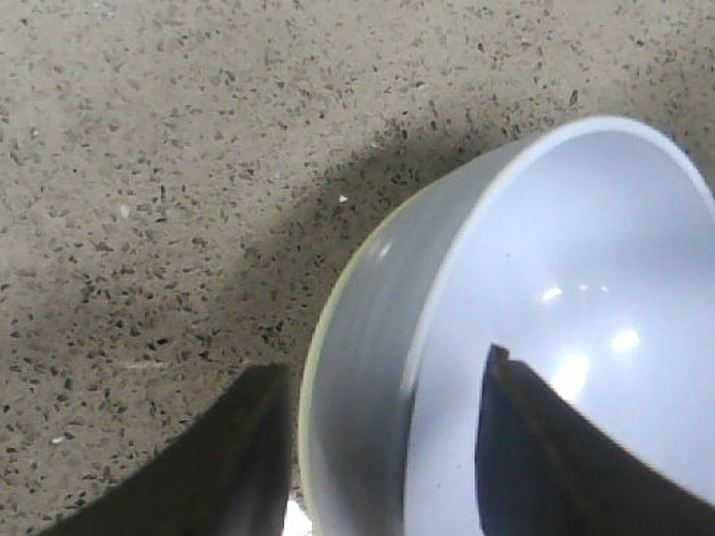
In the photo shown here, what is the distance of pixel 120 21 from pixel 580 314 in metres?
0.162

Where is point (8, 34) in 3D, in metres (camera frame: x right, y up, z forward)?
(-0.101, 0.068, 0.211)

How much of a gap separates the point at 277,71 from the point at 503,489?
0.159 metres

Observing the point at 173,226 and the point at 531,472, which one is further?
the point at 173,226

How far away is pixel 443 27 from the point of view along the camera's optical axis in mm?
238

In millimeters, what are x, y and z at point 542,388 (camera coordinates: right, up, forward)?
(27, -18, 105)

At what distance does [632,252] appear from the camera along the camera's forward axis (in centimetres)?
19.4

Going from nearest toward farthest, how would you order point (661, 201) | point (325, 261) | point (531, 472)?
point (531, 472)
point (661, 201)
point (325, 261)

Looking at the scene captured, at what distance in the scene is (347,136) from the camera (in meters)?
0.228

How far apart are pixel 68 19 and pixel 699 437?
0.713 ft

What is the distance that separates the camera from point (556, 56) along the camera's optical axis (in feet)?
0.804

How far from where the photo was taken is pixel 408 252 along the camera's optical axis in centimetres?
13.7

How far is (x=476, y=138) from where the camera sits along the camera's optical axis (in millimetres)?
236

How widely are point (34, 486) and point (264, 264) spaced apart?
8.6 cm

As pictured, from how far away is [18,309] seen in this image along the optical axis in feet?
0.671

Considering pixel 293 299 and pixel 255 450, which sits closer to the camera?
pixel 255 450

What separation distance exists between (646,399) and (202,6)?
0.178m

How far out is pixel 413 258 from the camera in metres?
0.132

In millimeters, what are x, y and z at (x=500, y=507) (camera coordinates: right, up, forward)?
(21, -36, 108)

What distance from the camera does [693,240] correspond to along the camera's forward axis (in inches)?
7.30

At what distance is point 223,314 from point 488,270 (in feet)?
0.259

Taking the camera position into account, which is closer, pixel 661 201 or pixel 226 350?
pixel 661 201

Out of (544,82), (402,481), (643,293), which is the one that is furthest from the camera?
(544,82)
